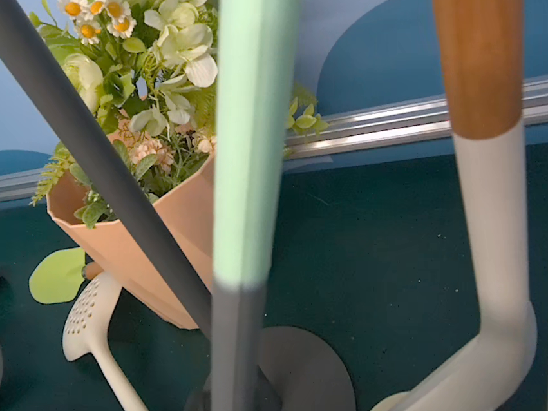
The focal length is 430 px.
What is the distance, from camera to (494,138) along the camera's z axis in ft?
0.34

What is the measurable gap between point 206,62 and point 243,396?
248 mm

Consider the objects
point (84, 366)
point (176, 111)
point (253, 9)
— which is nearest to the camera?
point (253, 9)

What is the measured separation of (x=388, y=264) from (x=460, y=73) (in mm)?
379

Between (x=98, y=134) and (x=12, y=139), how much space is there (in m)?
0.58

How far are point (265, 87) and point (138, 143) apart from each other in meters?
0.34

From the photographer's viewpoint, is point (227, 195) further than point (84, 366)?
No

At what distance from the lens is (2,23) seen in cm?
14.9

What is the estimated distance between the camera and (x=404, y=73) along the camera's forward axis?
47.7 centimetres

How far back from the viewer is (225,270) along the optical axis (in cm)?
6.5

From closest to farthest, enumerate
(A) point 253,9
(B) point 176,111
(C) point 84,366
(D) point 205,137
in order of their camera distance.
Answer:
(A) point 253,9
(B) point 176,111
(D) point 205,137
(C) point 84,366

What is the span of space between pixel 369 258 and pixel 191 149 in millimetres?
216

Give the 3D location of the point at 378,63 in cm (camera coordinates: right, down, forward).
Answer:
(10.8, -14.4, 47.4)

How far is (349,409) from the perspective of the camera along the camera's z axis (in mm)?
373

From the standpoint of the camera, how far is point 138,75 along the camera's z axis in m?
0.33

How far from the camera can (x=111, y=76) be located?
0.33m

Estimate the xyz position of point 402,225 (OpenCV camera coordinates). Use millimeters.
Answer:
(130, 16, 483)

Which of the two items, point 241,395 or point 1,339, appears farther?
point 1,339

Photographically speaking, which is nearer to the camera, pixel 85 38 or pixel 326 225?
pixel 85 38

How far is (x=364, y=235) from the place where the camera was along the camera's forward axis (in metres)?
0.49

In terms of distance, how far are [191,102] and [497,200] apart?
0.808ft

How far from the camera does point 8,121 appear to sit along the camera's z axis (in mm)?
629

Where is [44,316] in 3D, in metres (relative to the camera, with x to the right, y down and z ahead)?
(-0.307, 0.136, 0.548)
